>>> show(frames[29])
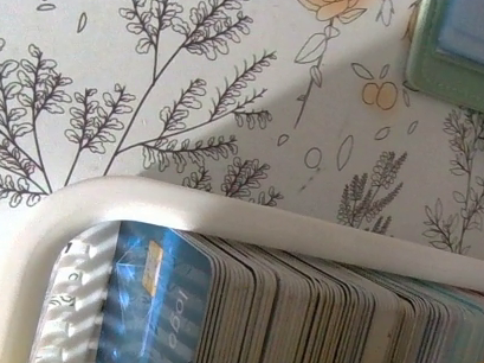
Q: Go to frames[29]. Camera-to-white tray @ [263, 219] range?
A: 9.6 cm
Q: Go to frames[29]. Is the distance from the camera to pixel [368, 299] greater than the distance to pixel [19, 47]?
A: no
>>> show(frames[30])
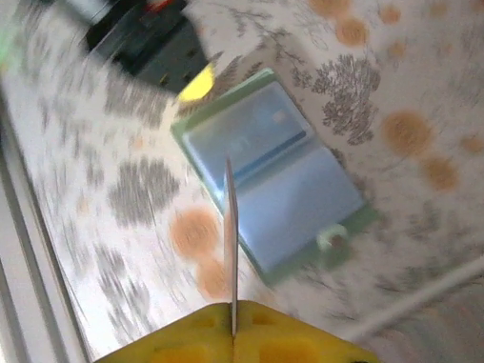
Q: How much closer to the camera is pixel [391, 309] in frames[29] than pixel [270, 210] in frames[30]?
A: 20.2 cm
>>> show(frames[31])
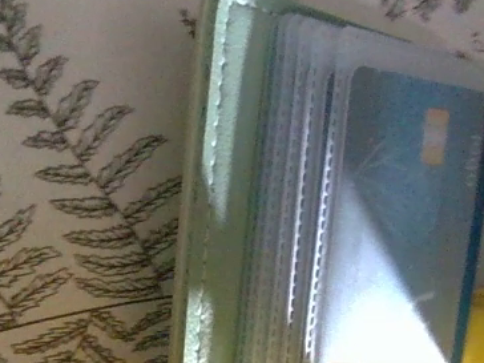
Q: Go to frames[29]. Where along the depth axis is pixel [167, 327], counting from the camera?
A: 8.9 cm
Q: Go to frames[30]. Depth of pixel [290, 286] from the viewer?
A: 29.0 cm
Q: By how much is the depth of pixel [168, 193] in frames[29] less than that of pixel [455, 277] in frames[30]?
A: 15.8 cm
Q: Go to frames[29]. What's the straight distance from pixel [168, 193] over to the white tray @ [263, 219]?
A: 2.0 cm
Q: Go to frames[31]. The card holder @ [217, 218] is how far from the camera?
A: 8.4 cm
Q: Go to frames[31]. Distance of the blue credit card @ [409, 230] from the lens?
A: 10.9 cm
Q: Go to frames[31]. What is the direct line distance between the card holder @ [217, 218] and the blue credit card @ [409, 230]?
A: 4.7 cm
